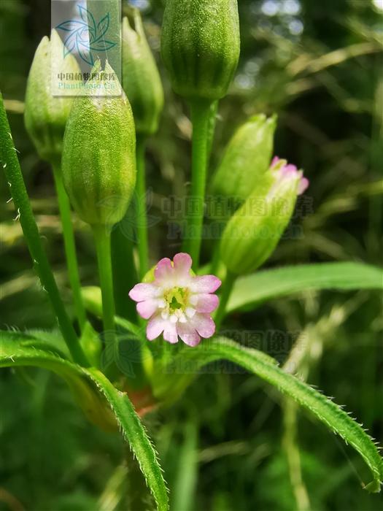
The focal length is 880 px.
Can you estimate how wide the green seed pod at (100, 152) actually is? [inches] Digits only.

0.2

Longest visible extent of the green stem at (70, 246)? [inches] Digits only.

0.6

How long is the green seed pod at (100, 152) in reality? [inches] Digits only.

0.5

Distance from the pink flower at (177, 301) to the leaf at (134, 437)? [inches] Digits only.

0.4

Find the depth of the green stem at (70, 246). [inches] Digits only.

3.1

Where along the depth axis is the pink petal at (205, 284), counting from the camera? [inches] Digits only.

2.7

